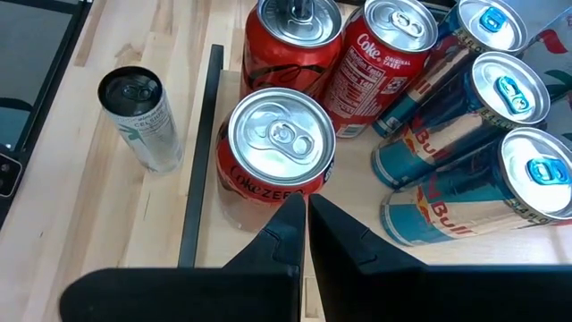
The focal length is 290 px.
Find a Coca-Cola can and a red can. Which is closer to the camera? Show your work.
Coca-Cola can: pixel (277, 137), depth ≈ 14.5 cm
Red can: pixel (292, 38), depth ≈ 17.1 cm
Depths: 14.5 < 17.1
Answer: Coca-Cola can
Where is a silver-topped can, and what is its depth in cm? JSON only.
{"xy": [493, 99], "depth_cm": 16.9}
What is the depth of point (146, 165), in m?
0.360
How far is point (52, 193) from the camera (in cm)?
35.5
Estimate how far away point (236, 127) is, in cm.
14.5
